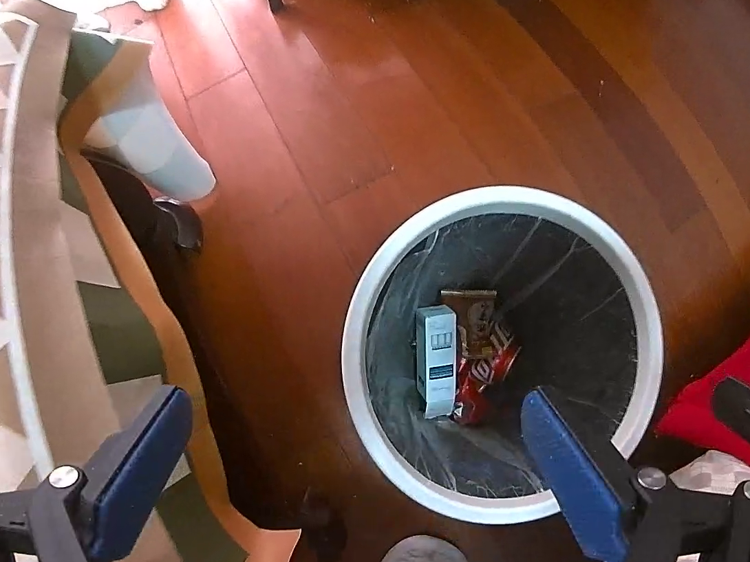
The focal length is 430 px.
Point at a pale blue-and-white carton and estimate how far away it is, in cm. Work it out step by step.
Location: (435, 361)
Endpoints: (415, 362), (457, 362)
Span in the image = 457 - 415 = 42 px
Physical span ~ 4.7 cm
Distance from the camera = focal length * physical span / span in the image = 430 * 4.7 / 42 = 48.1 cm
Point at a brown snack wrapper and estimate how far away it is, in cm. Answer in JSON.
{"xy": [473, 321], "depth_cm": 46.9}
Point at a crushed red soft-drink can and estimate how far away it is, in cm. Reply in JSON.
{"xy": [486, 376], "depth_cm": 46.8}
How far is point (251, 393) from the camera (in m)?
0.557
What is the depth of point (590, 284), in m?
0.334
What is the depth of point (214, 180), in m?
0.621
